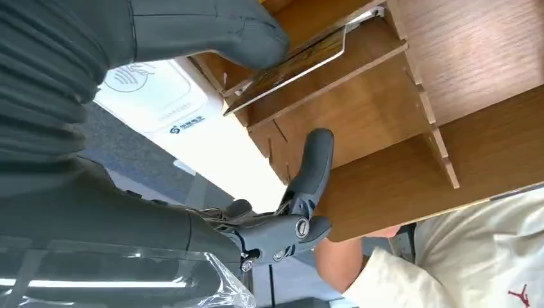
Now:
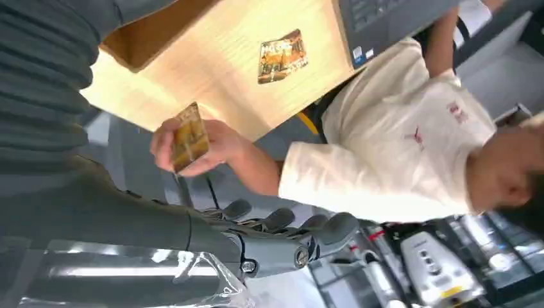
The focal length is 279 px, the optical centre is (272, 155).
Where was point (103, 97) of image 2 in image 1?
[243, 186]
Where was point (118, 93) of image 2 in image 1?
[257, 185]
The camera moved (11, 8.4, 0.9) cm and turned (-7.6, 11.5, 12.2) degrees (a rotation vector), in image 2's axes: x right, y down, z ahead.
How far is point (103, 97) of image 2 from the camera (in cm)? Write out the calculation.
Match in image 1: (243, 186)
Lens distortion: small
With the camera's turn undone = (243, 186) rotated by (7.6, -11.5, -12.2) degrees = (189, 161)
Shift in x = 189 - 103 = 86 px
Pixels from centre = 189 - 272 = -83 px
Depth = (focal length · move right - pixels from centre · move ahead) / shift = (279 · 11 - (-83) · 0.9) / 86 = (3069 - (-74.7)) / 86 = 3143.7 / 86 = 36.6 cm
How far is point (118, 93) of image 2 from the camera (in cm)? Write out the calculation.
Match in image 1: (257, 185)
Lens distortion: small
With the camera's turn undone = (257, 185) rotated by (7.6, -11.5, -12.2) degrees = (203, 157)
Shift in x = 203 - 118 = 85 px
Pixels from centre = 203 - 272 = -69 px
Depth = (focal length · move right - pixels from centre · move ahead) / shift = (279 · 11 - (-69) · 0.9) / 85 = (3069 - (-62.1)) / 85 = 3131.1 / 85 = 36.8 cm
